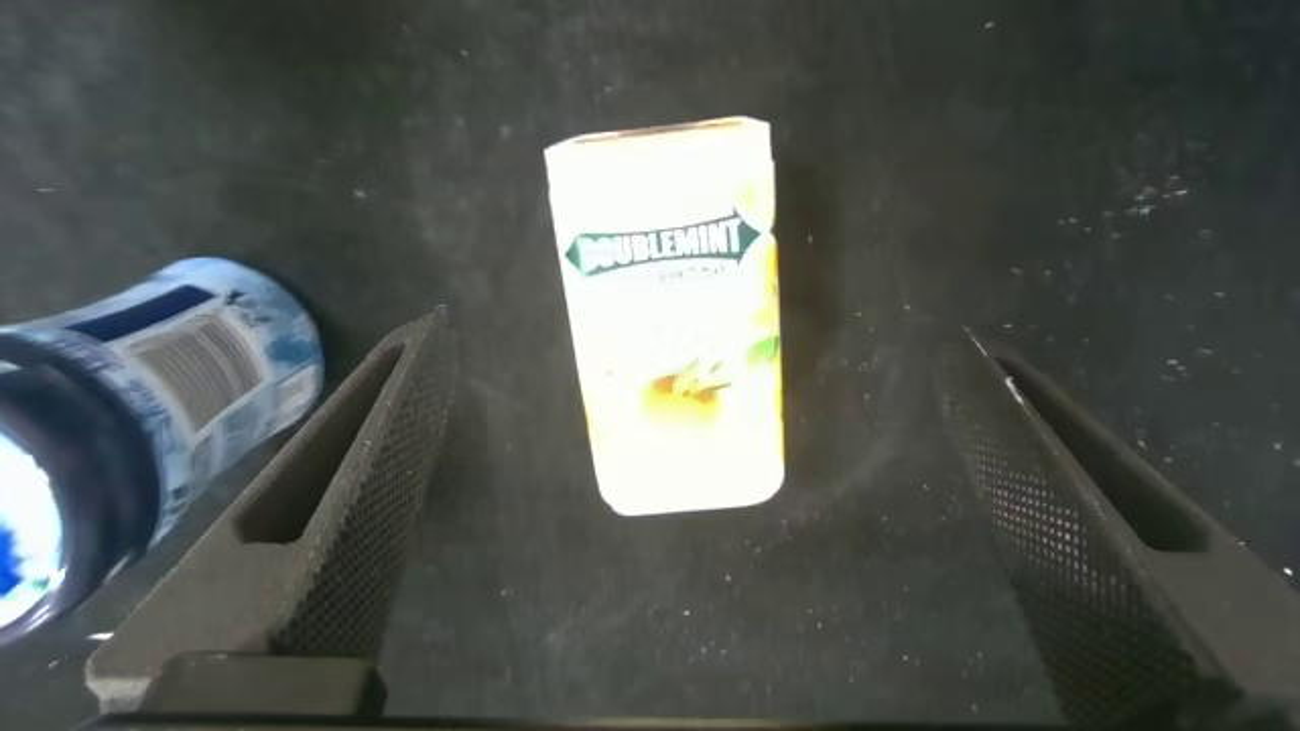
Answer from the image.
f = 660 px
What's the end-to-end length of the pale yellow Doublemint carton at pixel column 661, row 191? Roughly is fine.
I'd put the pale yellow Doublemint carton at pixel column 661, row 191 at 8 centimetres.
Compute the norm of the vector from the pale yellow Doublemint carton at pixel column 661, row 191 to the blue-lidded jar at pixel column 155, row 378. Roughly is fine.
That's roughly 10 centimetres.
How broad is the pale yellow Doublemint carton at pixel column 661, row 191? Roughly is fine.
I'd estimate 4 centimetres.
